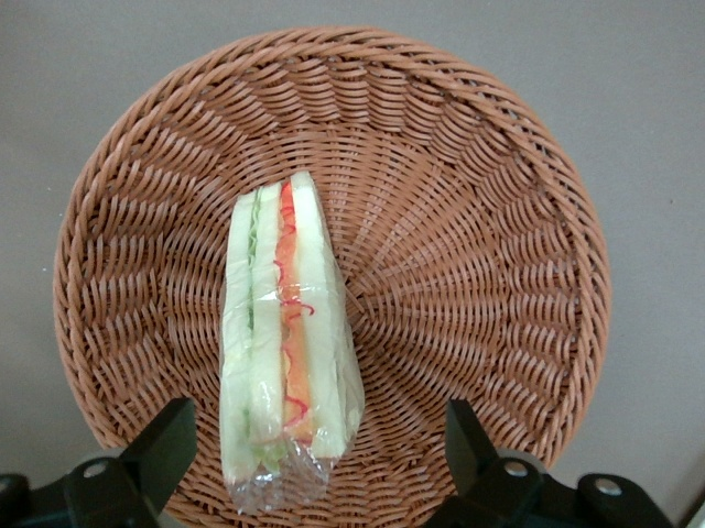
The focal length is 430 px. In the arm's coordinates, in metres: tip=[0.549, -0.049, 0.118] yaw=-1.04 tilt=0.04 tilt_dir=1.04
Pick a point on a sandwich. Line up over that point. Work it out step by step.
Sandwich: pixel (286, 352)
Spot straight below the gripper: (323, 406)
Offset right in the image ≈ -0.016 m
Offset up in the image ≈ 0.018 m
Image right, in the arm's axes = (cos(yaw), sin(yaw)) = (cos(-1.04), sin(-1.04)) = (0.506, -0.862)
Image up, in the arm's axes = (-sin(yaw), cos(yaw)) = (0.862, 0.506)
Move = offset right × image right + offset up × image up = -0.016 × (0.506, -0.862) + 0.018 × (0.862, 0.506) = (0.007, 0.023) m
New position = tip + move = (0.549, -0.049) + (0.007, 0.023) = (0.556, -0.026) m
Length of the move = √(0.007² + 0.023²) = 0.024 m
Lined up to begin with (within 0.02 m)? 0.024 ≥ 0.02, so no
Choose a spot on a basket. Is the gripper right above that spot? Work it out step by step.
Basket: pixel (463, 220)
Spot straight below the gripper: (323, 406)
Offset right in the image ≈ 0.075 m
Offset up in the image ≈ 0.070 m
Image right, in the arm's axes = (cos(yaw), sin(yaw)) = (cos(-1.04), sin(-1.04)) = (0.506, -0.862)
Image up, in the arm's axes = (-sin(yaw), cos(yaw)) = (0.862, 0.506)
Move = offset right × image right + offset up × image up = 0.075 × (0.506, -0.862) + 0.070 × (0.862, 0.506) = (0.098, -0.029) m
New position = tip + move = (0.549, -0.049) + (0.098, -0.029) = (0.647, -0.078) m
Length of the move = √(0.098² + (-0.029)²) = 0.102 m
Lined up (within 0.02 m)? 0.102 ≥ 0.02, so no
